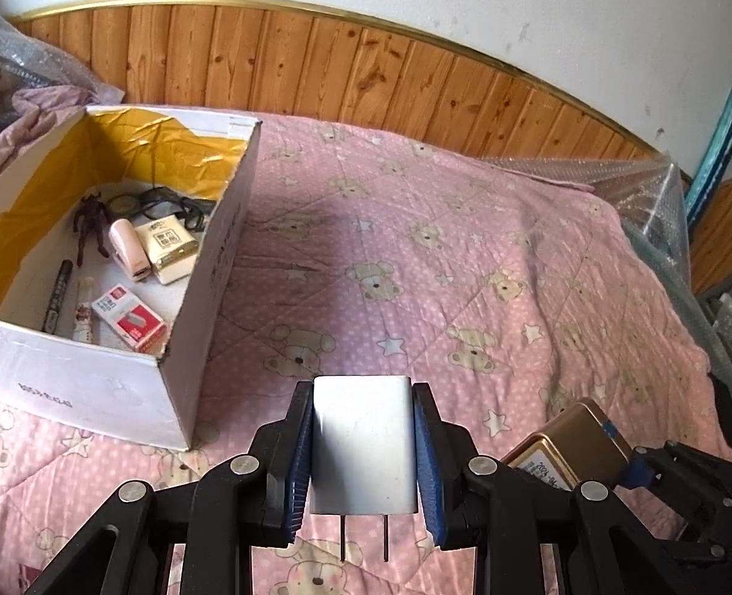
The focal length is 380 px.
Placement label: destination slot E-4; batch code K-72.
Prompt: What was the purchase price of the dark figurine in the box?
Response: The photograph cannot show that.

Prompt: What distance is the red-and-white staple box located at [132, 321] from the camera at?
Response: 27.3 cm

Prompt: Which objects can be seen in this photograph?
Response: The photograph shows a white plug held by a black gripper, a gold-coloured object in another gripper, an open box containing small items, and a patterned quilt.

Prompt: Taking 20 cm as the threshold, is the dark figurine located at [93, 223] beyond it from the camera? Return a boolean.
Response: True

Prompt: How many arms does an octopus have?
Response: An octopus has eight arms.

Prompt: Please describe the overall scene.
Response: Two black grippers are positioned above a pink quilt decorated with bears and stars, one holding a white plug and the other a gold-coloured object. An open white box on the left contains several small items, including a dark figurine and a red-and-white packet. Wooden panelling and a pale wall form the background.

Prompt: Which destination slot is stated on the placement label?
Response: Slot E-4.

